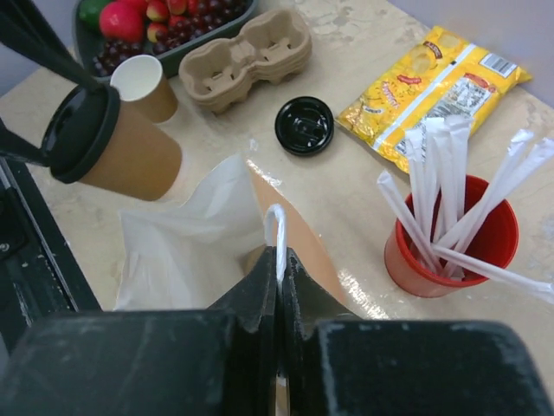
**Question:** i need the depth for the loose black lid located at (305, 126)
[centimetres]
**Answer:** 52.8

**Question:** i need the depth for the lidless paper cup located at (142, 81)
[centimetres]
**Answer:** 53.9

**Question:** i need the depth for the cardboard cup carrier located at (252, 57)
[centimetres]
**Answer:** 52.8

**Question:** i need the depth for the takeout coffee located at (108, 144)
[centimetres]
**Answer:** 25.6

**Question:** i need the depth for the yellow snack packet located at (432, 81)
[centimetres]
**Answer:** 50.1

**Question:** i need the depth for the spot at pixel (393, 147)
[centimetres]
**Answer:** 48.5

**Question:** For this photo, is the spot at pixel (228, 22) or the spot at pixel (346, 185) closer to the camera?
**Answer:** spot at pixel (346, 185)

